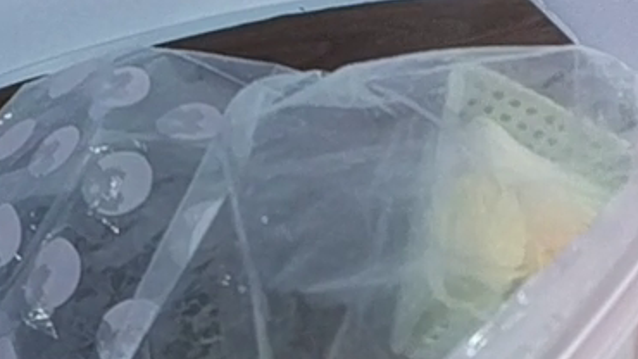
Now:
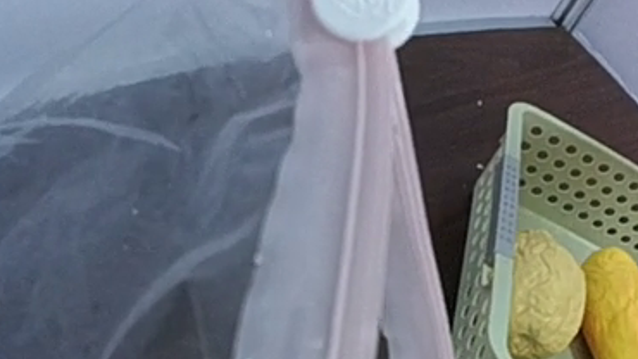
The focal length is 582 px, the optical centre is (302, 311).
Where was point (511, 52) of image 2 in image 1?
[463, 15]
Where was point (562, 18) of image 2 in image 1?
out of view
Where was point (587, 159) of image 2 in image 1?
[531, 112]
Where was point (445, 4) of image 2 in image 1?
out of view
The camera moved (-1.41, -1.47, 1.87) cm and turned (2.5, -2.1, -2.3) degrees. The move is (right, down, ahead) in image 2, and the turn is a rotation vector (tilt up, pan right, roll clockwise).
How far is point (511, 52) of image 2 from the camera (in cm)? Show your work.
Same point in image 1: (463, 15)
Lens distortion: too large to triangulate
Depth by eye ≈ 55.3 cm
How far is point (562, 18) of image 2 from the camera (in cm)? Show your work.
Same point in image 1: out of view, so can't triangulate
Depth by eye ≈ 65.1 cm
